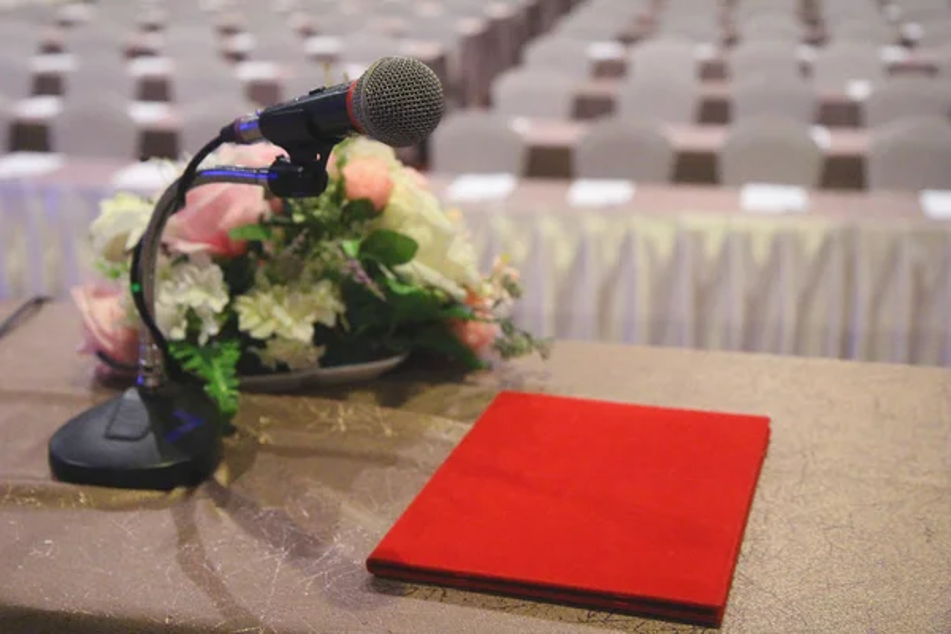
### Find the depth of the microphone.
approx. 1.20m

### Guess how far the gooseneck microphone arm is from the lens.
approx. 1.35m

### How far from the spot at (563, 471) is the microphone located at (352, 110)?
approx. 0.34m

